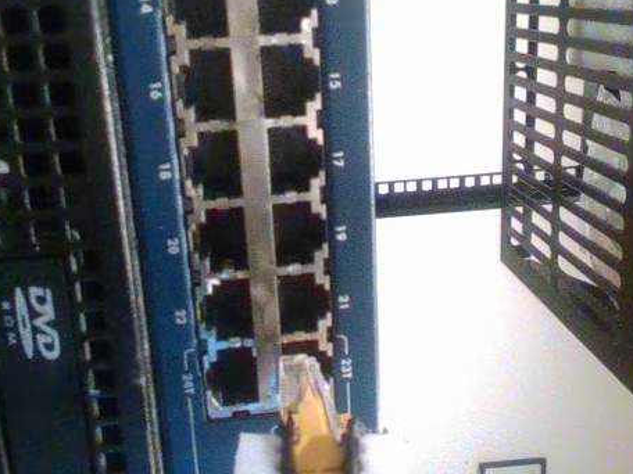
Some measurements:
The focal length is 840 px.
**Say the depth of the DVD drive at 27,356. Measure in inches.**
5.7 in.

**How much distance separates the camera from point 263,83 in inches?**
5.8 in.

**Given 12 in, is the blue switch at 354,151 nearer the camera than that?**
Yes.

**Point 437,290 or point 393,137, farther from camera?**
Point 437,290.

